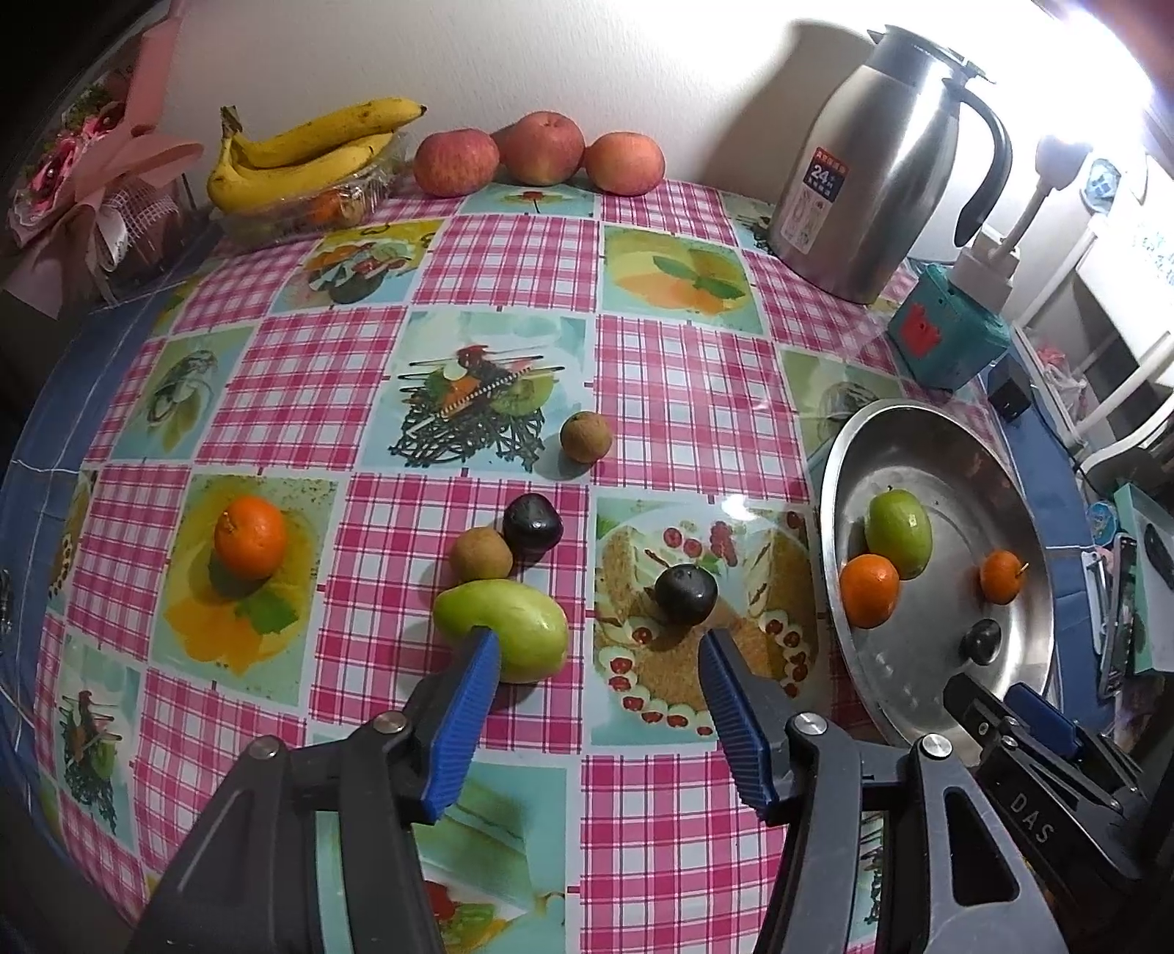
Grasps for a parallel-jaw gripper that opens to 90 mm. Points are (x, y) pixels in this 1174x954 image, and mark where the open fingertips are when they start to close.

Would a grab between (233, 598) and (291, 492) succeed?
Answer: Yes

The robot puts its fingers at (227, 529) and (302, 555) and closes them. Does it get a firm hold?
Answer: Yes

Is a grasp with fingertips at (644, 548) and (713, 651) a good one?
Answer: Yes

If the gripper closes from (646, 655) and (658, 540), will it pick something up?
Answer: No

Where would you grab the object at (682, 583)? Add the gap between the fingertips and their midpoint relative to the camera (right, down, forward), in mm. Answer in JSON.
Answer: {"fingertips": [[646, 555], [712, 644]], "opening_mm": 49, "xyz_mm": [37, 36, 192]}

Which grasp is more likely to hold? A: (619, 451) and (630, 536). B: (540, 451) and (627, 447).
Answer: B

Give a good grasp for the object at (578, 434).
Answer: [[538, 437], [632, 454]]

